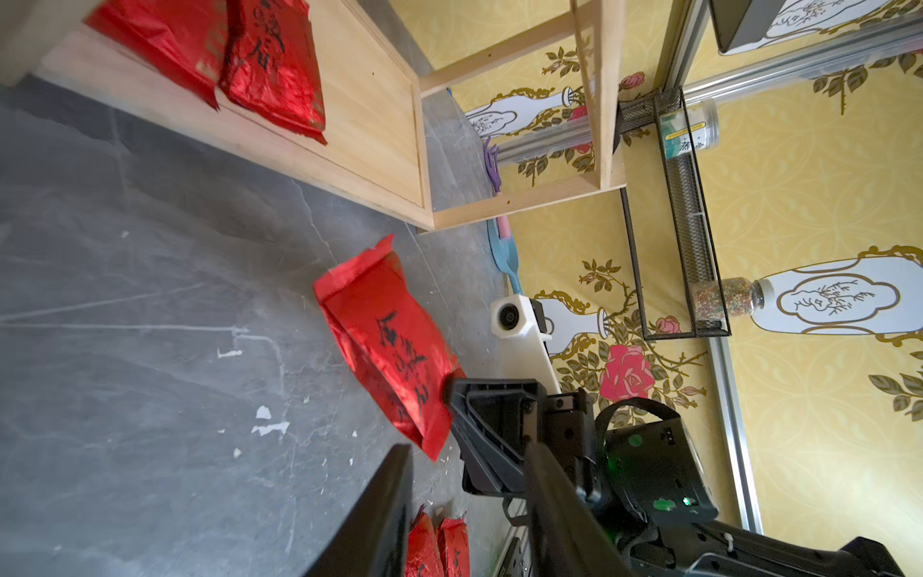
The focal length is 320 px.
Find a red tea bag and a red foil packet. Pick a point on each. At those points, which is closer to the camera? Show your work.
Red tea bag: at (174, 32), depth ≈ 13.9 cm
Red foil packet: at (270, 75), depth ≈ 17.8 cm
Comparison: 13.9 < 17.8
Closer: red tea bag
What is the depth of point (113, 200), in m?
0.14
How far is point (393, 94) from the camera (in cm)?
34.8
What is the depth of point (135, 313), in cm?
14.5
